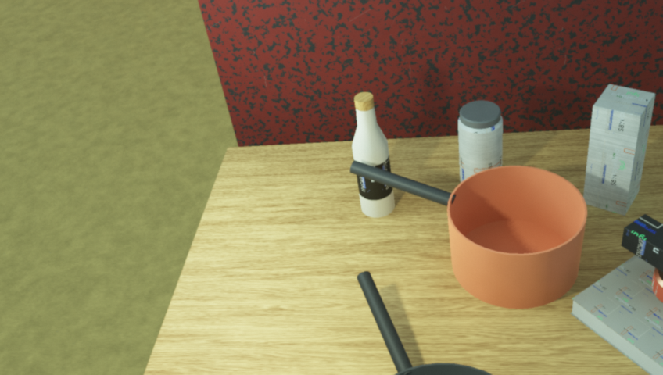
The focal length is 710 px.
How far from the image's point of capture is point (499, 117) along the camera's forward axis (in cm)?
117.2

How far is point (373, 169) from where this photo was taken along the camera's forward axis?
3.694ft

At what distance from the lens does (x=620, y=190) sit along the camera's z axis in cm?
113.6

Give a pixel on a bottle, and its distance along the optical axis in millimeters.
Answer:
(372, 155), 1159 millimeters

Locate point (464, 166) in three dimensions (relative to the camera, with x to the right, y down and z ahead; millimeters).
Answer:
(232, -37, 1230)

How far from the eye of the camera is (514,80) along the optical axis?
1407 millimetres

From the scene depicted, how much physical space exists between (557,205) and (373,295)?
13.34 inches

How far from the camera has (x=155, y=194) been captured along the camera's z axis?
9.386 feet

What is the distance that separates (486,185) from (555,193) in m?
0.106

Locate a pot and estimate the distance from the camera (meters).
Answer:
(507,226), 1.176 meters

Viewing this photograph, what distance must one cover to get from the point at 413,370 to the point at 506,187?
0.365 meters

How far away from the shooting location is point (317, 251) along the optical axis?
3.936 ft

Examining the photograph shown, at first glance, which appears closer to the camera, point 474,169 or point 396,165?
point 474,169

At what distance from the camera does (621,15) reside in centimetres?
129.6

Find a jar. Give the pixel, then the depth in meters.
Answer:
[479,137], 1.174 meters

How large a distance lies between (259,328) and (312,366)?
0.115 m

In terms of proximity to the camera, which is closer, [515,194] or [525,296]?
[525,296]

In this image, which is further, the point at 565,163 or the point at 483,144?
the point at 565,163

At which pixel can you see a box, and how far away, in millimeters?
(617, 148), 1093 millimeters

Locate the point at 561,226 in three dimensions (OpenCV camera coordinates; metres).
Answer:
(0.368, 0.062, 1.129)

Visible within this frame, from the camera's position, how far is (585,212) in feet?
3.333
